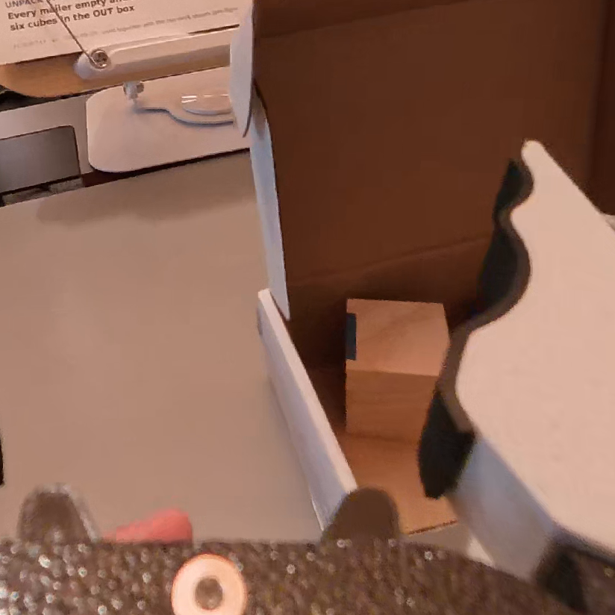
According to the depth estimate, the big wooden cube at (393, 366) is 24.0 centimetres from the camera.
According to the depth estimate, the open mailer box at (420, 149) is 23.0 centimetres from the camera.
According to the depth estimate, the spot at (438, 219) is 25.6 centimetres from the camera.
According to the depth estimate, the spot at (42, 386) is 28.4 centimetres from the camera.
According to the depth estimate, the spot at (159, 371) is 29.1 centimetres from the camera.
